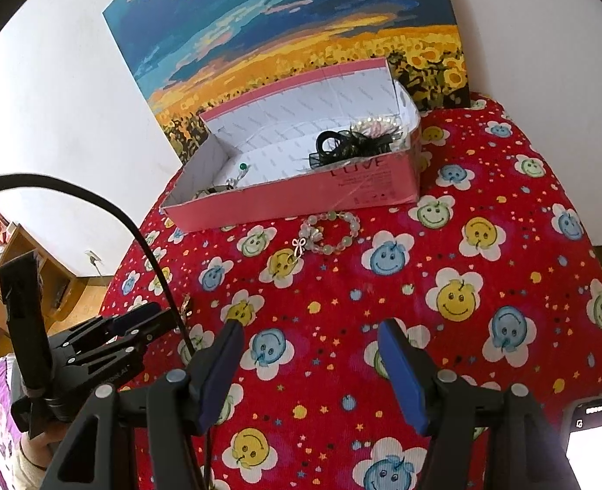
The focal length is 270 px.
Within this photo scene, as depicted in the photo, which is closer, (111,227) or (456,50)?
(456,50)

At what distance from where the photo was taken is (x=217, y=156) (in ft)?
1.296

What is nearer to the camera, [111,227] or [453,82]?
[453,82]

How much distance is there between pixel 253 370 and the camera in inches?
6.79

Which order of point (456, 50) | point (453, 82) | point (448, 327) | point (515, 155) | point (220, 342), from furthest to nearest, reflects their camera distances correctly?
point (453, 82)
point (456, 50)
point (515, 155)
point (448, 327)
point (220, 342)

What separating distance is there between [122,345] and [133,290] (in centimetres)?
17.1

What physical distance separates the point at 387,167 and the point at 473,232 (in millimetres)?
83

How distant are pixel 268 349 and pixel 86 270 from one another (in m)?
1.846

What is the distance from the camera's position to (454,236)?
17.7 cm

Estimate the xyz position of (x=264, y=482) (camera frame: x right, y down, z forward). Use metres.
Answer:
(-0.024, 0.148, 0.116)

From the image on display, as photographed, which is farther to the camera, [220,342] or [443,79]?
[443,79]

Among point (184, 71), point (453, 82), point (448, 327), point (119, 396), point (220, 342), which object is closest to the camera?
point (119, 396)

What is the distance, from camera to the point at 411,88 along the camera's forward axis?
290 mm

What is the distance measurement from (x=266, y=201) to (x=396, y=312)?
15.0cm

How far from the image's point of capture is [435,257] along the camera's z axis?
17.4 centimetres

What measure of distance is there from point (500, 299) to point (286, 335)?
150 mm

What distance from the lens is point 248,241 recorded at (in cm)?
26.0

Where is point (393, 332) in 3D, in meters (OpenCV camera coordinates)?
(0.037, 0.035, 0.098)

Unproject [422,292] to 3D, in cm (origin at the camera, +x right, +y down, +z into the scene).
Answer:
(8.1, 3.2, 16.4)

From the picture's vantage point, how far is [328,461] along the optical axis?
0.115 metres

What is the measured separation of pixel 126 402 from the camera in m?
0.061

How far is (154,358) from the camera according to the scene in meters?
0.215

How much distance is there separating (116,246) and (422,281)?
1.199 metres
